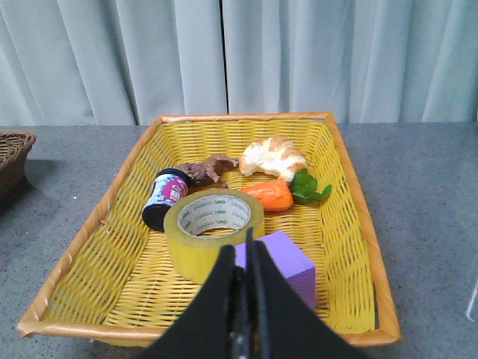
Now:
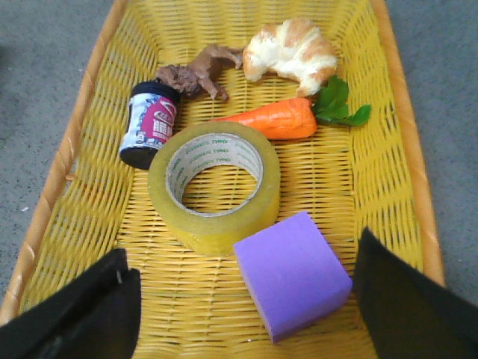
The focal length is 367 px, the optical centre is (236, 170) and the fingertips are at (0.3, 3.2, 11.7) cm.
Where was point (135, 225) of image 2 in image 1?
[146, 267]
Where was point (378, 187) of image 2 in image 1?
[339, 232]
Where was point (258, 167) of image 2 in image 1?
[248, 215]
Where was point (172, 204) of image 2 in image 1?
[182, 233]
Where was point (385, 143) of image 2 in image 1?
[341, 201]
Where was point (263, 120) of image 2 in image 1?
[252, 193]
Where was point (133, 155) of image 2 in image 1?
[153, 210]
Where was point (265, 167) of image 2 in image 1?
[253, 212]
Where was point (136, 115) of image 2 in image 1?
[158, 186]
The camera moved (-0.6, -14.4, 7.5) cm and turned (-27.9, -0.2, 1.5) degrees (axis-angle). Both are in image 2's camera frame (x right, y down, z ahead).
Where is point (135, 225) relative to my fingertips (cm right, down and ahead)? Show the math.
In image 1: (146, 267)
Lens distortion: small
Without the rotation = (146, 267) rotated by (27.9, 0.2, -1.5) degrees = (148, 87)
Disparity in y = 87 - 225 = -138 px
Pixels from centre = 87 - 170 = -83 px
Depth = (focal length * move down - pixels from centre * move ahead) / disparity = (367 * (-14.4) - (-83) * 7.5) / (-138) = (-5284.8 - (-622.5)) / (-138) = -4662.3 / (-138) = 33.8 cm
Right of the camera = (x - centre x) * depth / focal length = (135 - 236) * 33.8 / 367 = -9.3 cm
Down from the camera = (y - centre y) * depth / focal length = (225 - 170) * 33.8 / 367 = 5.1 cm
Offset = (right, down, depth) - fingertips = (-9.3, 5.1, 33.8) - (0.3, 3.2, 11.7) = (-9.6, 1.9, 22.1) cm
Is that point where the fingertips would close? no
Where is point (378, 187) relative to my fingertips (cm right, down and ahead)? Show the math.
In image 1: (339, 232)
Lens distortion: small
Without the rotation = (339, 232) rotated by (27.9, 0.2, -1.5) degrees = (344, 46)
Disparity in y = 46 - 187 = -141 px
Pixels from centre = 46 - 170 = -124 px
Depth = (focal length * move down - pixels from centre * move ahead) / disparity = (367 * (-14.4) - (-124) * 7.5) / (-141) = (-5284.8 - (-930)) / (-141) = -4354.8 / (-141) = 30.9 cm
Right of the camera ≈ 11.8 cm
Down from the camera ≈ 1.4 cm
Offset = (right, down, depth) - fingertips = (11.8, 1.4, 30.9) - (0.3, 3.2, 11.7) = (11.5, -1.8, 19.2) cm
Is that point where the fingertips would close? no
